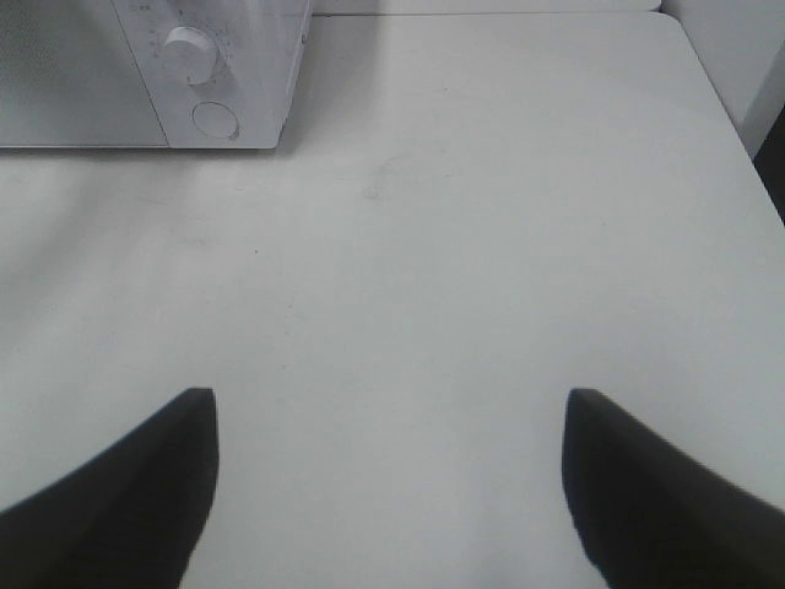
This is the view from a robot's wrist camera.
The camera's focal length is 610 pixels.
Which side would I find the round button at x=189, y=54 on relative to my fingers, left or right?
left

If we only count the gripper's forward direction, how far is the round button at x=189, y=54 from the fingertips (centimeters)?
36 centimeters

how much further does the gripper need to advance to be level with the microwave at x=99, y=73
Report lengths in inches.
15 inches

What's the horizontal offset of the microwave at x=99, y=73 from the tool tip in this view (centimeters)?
left by 21 centimeters

